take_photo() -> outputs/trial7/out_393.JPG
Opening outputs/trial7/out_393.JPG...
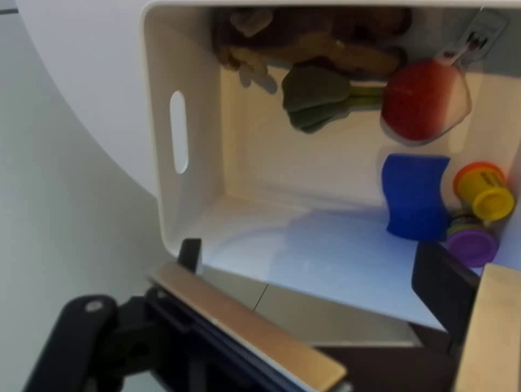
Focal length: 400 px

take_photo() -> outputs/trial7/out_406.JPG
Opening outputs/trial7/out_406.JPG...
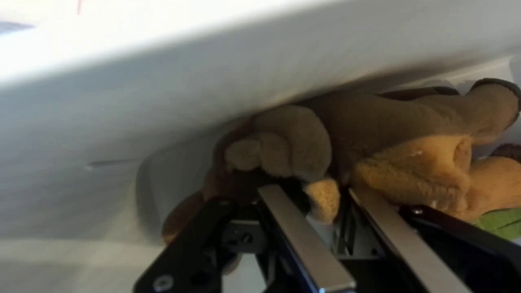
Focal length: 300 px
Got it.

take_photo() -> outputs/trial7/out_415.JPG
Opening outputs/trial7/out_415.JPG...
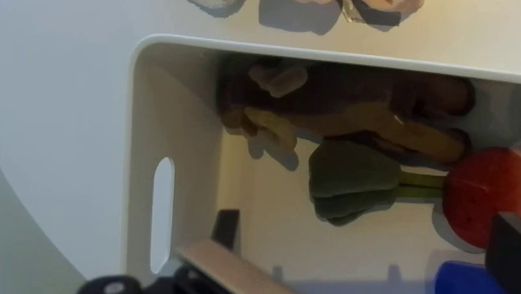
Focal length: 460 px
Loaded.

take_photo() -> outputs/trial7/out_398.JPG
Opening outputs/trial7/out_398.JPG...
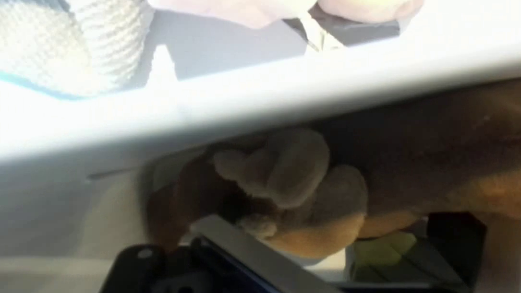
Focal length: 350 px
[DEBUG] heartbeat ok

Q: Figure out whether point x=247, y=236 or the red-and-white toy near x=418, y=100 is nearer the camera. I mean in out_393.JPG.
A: The red-and-white toy near x=418, y=100.
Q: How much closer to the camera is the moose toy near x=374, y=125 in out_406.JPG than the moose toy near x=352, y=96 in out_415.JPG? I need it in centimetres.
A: 21.8 cm.
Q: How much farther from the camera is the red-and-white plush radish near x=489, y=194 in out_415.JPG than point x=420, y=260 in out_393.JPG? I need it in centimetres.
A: 18.1 cm.
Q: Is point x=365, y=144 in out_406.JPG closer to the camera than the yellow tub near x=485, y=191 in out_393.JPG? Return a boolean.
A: True
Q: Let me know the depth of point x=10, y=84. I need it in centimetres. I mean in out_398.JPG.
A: 19.6 cm.
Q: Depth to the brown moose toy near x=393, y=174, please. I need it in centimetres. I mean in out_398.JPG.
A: 12.6 cm.
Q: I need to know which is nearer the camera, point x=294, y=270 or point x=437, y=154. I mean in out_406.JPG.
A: Point x=294, y=270.
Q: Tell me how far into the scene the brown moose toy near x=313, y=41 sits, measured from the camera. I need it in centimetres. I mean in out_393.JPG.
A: 39.4 cm.
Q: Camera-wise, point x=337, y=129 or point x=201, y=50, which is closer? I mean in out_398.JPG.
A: Point x=337, y=129.
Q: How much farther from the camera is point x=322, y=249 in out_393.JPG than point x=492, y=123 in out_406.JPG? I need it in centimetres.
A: 38.6 cm.
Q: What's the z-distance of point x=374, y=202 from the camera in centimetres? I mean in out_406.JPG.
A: 11.8 cm.
